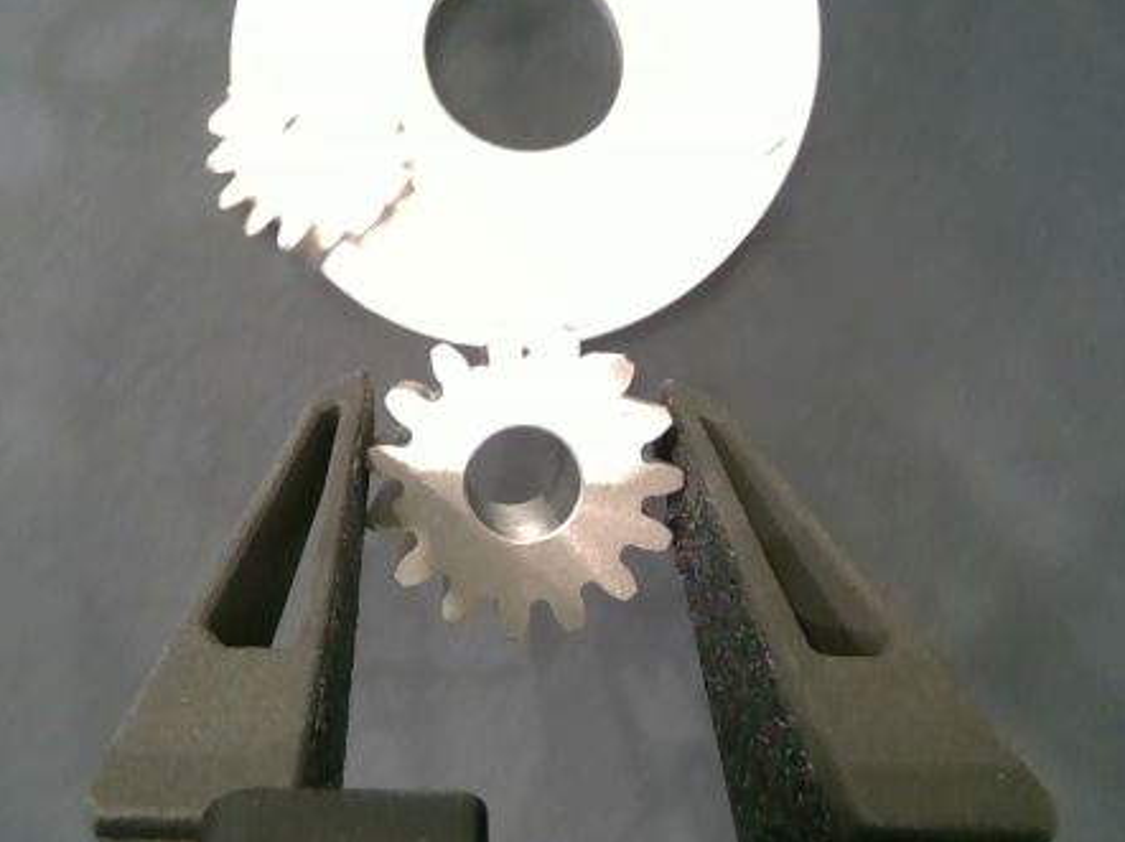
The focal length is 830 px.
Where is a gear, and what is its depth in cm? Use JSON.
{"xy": [515, 555], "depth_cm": 10.9}
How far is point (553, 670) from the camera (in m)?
0.213
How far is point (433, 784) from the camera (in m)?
0.215
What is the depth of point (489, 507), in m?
0.117
